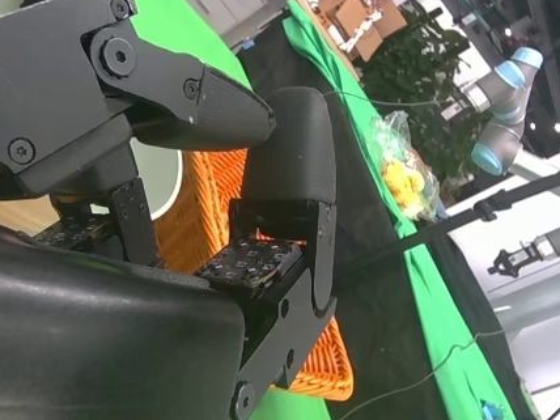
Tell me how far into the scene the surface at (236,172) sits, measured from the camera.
0.569 m
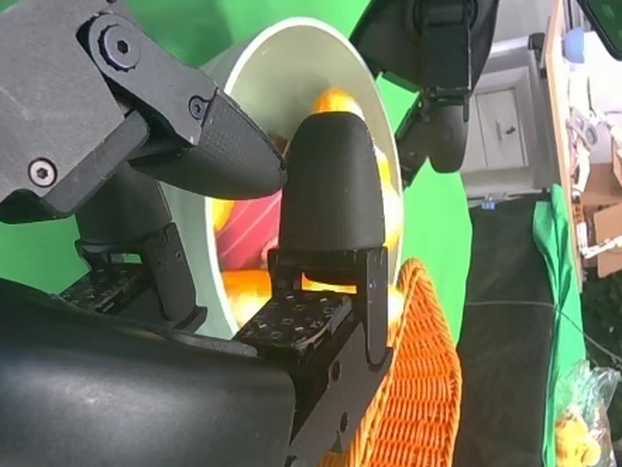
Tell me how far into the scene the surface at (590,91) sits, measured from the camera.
2.282 m
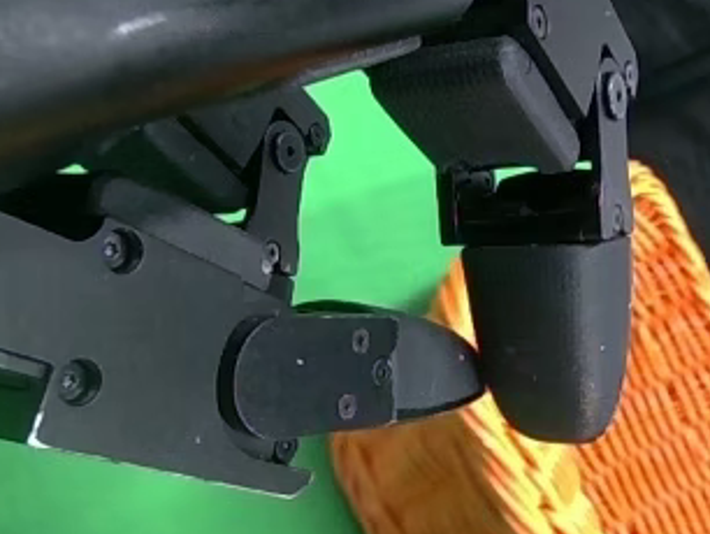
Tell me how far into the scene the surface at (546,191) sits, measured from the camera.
0.147 m
